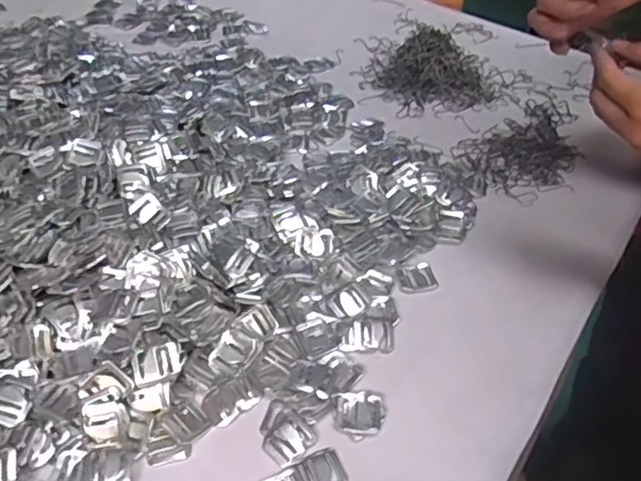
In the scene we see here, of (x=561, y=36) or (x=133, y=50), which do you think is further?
(x=133, y=50)

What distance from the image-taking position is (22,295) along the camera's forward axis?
49.6 cm

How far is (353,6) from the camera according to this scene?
0.922m

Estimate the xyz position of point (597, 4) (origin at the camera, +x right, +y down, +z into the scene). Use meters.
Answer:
(0.208, -0.178, 0.464)

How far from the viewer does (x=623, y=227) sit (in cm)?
60.6

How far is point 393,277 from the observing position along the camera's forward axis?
564mm

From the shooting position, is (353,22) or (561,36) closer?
(561,36)

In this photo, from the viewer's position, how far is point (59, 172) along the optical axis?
57.3 cm

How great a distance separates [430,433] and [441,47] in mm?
476

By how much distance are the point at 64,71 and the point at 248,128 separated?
22.1 centimetres

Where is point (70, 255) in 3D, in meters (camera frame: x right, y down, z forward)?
(-0.208, 0.012, 0.511)

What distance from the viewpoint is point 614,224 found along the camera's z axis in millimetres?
610

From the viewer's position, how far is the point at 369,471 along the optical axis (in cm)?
44.9

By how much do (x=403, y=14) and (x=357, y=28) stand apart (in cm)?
8.1

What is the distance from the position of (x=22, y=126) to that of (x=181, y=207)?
18.2 cm

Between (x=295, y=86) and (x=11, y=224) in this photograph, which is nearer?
(x=11, y=224)

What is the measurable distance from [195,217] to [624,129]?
1.184 feet

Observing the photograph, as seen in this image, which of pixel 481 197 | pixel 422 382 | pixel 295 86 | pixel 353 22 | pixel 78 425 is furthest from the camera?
pixel 353 22

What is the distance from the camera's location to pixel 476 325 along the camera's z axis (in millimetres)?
545

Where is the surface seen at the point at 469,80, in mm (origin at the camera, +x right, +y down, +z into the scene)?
(187, -201, 771)

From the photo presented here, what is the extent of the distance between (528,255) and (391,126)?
223 mm

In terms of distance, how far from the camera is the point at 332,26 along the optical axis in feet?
2.849

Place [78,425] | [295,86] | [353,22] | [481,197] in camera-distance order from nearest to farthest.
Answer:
[78,425] < [481,197] < [295,86] < [353,22]
